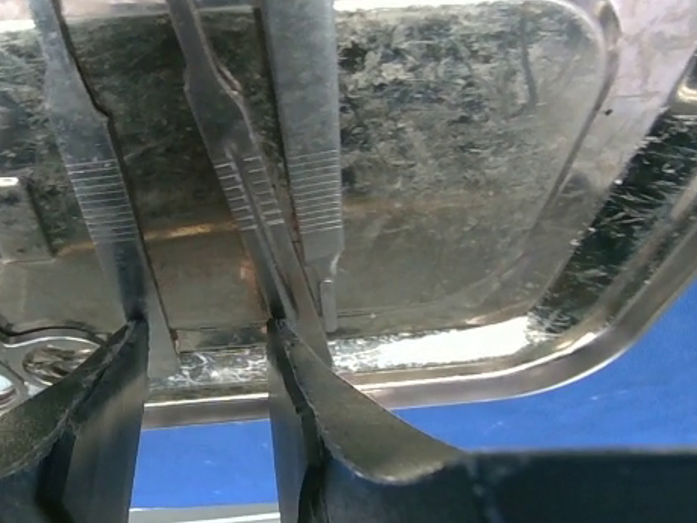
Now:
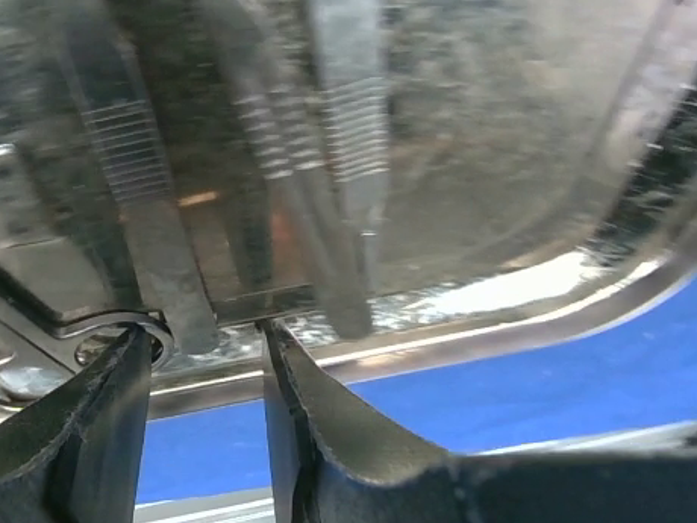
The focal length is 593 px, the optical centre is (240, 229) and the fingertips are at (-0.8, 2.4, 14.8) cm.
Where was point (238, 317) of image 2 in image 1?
[201, 345]
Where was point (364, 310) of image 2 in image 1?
[325, 349]
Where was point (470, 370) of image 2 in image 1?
[424, 416]
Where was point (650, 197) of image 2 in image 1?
[591, 274]
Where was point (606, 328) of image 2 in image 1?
[552, 389]
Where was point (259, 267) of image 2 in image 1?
[228, 301]
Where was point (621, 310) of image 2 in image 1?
[566, 374]
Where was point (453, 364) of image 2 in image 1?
[408, 408]
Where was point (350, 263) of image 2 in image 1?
[311, 306]
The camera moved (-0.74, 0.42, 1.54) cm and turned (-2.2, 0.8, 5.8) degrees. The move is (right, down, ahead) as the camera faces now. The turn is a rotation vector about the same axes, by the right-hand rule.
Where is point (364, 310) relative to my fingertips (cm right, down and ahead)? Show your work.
Same point in image 1: (325, 349)
Lens distortion: small
Without the rotation = (325, 349) rotated by (2.2, -0.8, -5.8) degrees = (326, 317)
Shift in x = 326 - 364 = -38 px
Pixels from centre = 326 - 240 = 86 px
Depth = (focal length * move right - pixels from centre * move ahead) / shift = (593 * (-0.74) - 86 * 1.54) / (-38) = (-438.82 - 132.44) / (-38) = -571.26 / (-38) = 15.0 cm
Right of the camera = (x - centre x) * depth / focal length = (364 - 240) * 15.0 / 593 = 3.1 cm
Down from the camera = (y - centre y) * depth / focal length = (310 - 229) * 15.0 / 593 = 2.0 cm
Offset = (right, down, depth) - fingertips = (3.1, 2.0, 15.0) - (-0.8, 2.4, 14.8) = (3.9, -0.4, 0.2) cm
Between the fingers? maybe
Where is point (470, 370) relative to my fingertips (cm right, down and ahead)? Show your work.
Same point in image 1: (424, 416)
Lens distortion: small
Without the rotation = (424, 416) rotated by (2.2, -0.8, -5.8) degrees = (430, 372)
Shift in x = 430 - 470 = -40 px
Pixels from centre = 430 - 240 = 190 px
Depth = (focal length * move right - pixels from centre * move ahead) / shift = (593 * (-0.74) - 190 * 1.54) / (-40) = (-438.82 - 292.6) / (-40) = -731.42 / (-40) = 18.3 cm
Right of the camera = (x - centre x) * depth / focal length = (470 - 240) * 18.3 / 593 = 7.1 cm
Down from the camera = (y - centre y) * depth / focal length = (370 - 229) * 18.3 / 593 = 4.4 cm
Offset = (right, down, depth) - fingertips = (7.1, 4.4, 18.3) - (-0.8, 2.4, 14.8) = (7.9, 2.0, 3.5) cm
Between the fingers? no
